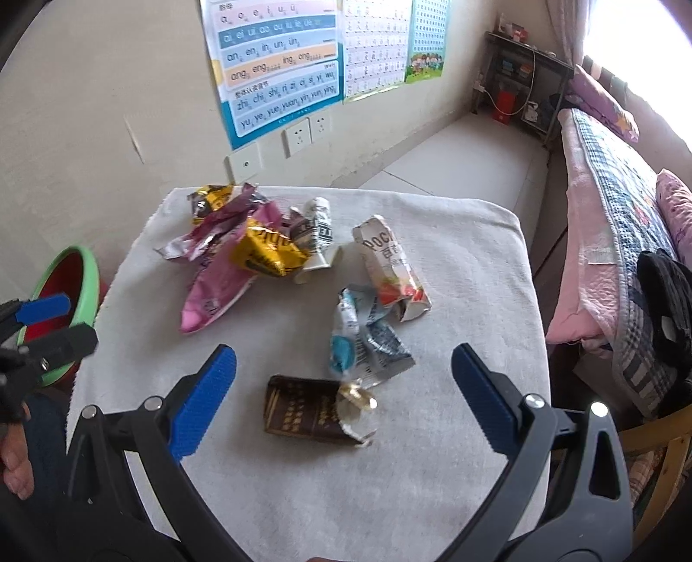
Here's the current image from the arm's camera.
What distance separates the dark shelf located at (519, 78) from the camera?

128.7 centimeters

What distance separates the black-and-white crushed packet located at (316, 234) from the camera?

24.2 centimeters

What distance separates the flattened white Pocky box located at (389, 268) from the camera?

22.1 centimeters

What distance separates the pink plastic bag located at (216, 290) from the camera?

21.8 centimeters

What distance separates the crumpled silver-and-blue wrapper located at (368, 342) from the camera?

19.9 centimeters

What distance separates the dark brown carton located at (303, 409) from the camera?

18.2 centimeters

